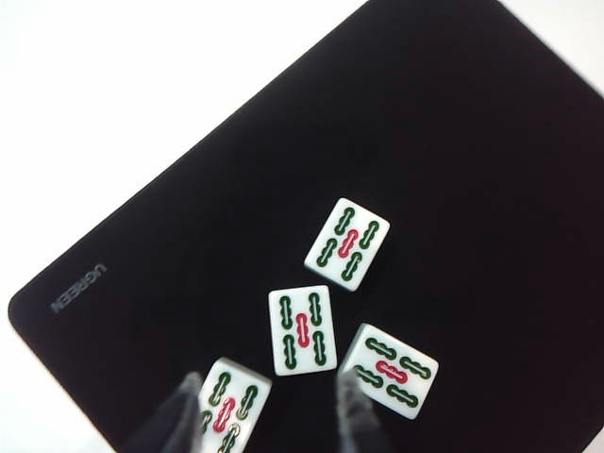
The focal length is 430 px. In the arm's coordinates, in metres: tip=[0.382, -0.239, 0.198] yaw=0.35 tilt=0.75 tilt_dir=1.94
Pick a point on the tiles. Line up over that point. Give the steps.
Tiles: at (303, 330)
Where the gripper would land: (296, 362)
Error right in the image ≈ 0.003 m
Error up in the image ≈ 0.017 m
Image right, in the arm's axes = (cos(yaw), sin(yaw)) = (cos(0.35), sin(0.35)) = (0.939, 0.343)
Image up, in the arm's axes = (-sin(yaw), cos(yaw)) = (-0.343, 0.939)
Move = error right × image right + error up × image up = 0.003 × (0.939, 0.343) + 0.017 × (-0.343, 0.939) = (-0.003, 0.017) m
New position = tip + move = (0.382, -0.239) + (-0.003, 0.017) = (0.379, -0.222) m
Length of the move = √((-0.003)² + 0.017²) = 0.017 m
Lined up before moving (within 0.02 m)? 0.017 < 0.02, so yes
